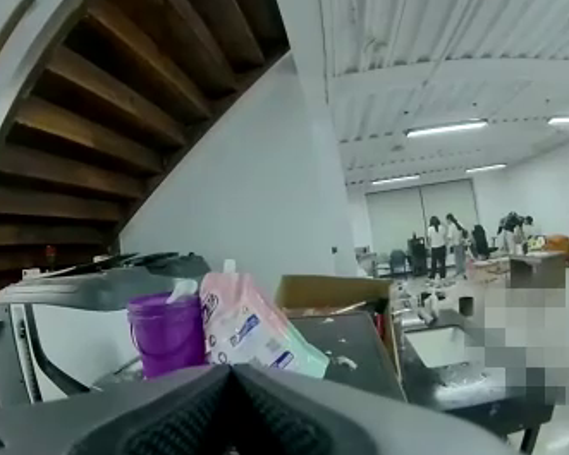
The image puts pixel <367, 38> at a depth of 1.84 m.
A string stretched from pixel <367, 38> to pixel <54, 114> would measure 2.22 m.
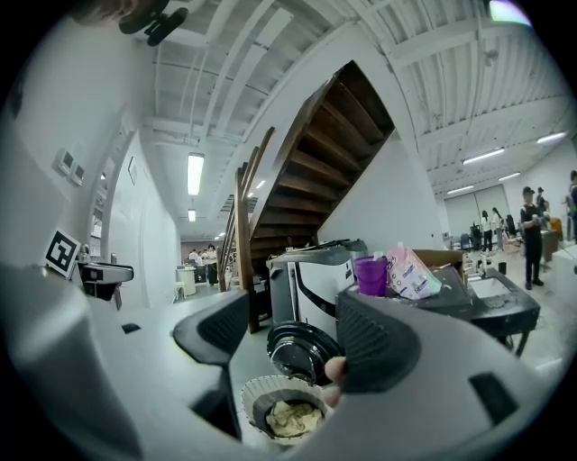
The image puts pixel <394, 188> at a depth of 1.53 m.
A string stretched from pixel <394, 188> to pixel <288, 266> would measure 1.67 m.
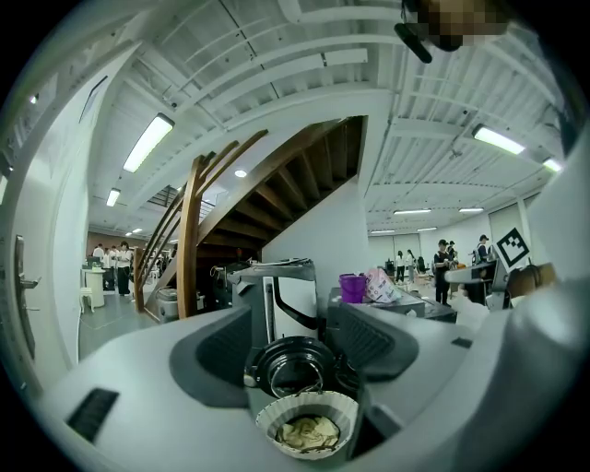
The image puts pixel <181, 166> at a depth of 1.47 m.
A string stretched from pixel <322, 164> to pixel <326, 184> would measure 0.53 m.
